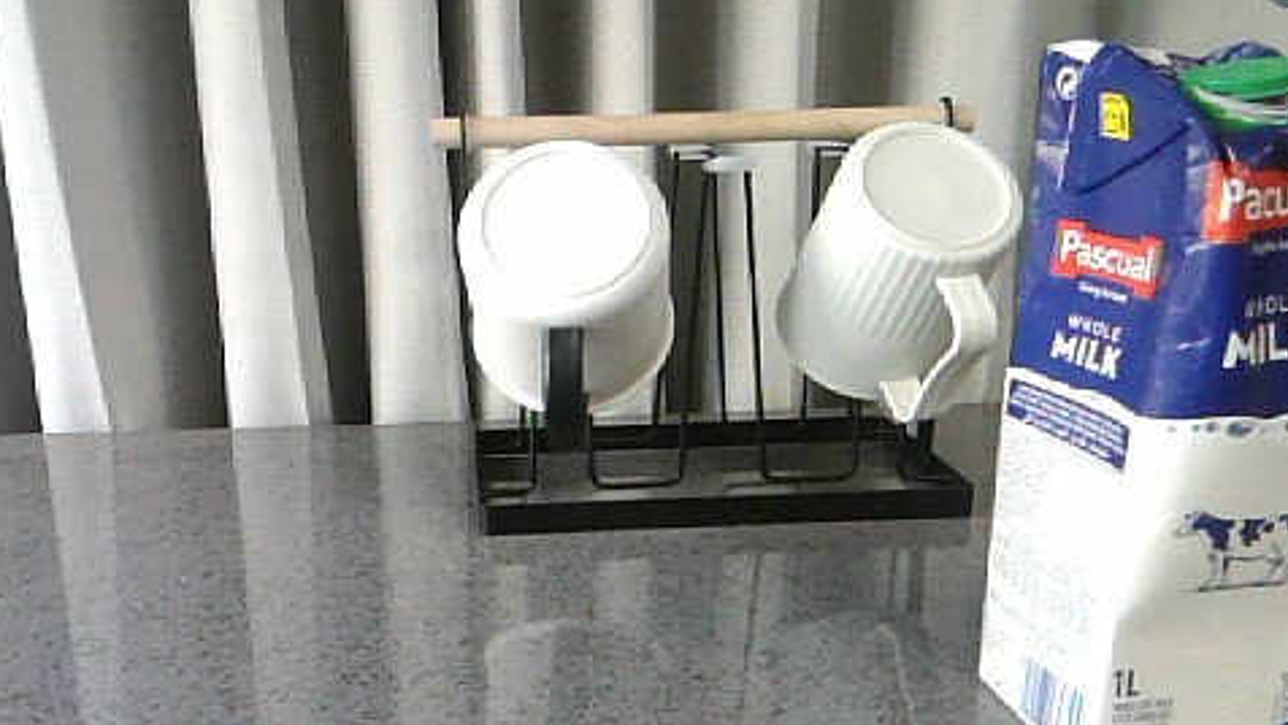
Set the gripper width for the cup near <886, 312>: how wide is it? Answer in m. 0.084 m
